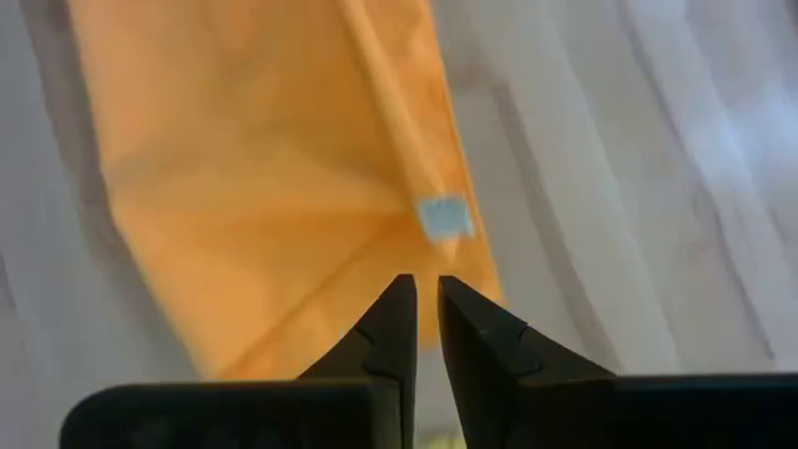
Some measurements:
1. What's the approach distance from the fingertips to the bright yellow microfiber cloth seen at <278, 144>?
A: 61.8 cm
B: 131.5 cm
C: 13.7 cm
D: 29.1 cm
C: 13.7 cm
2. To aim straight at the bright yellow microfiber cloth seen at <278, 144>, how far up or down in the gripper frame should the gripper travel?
up: 1.7 cm
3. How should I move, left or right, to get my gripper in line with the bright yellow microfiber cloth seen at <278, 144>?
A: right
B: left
B: left
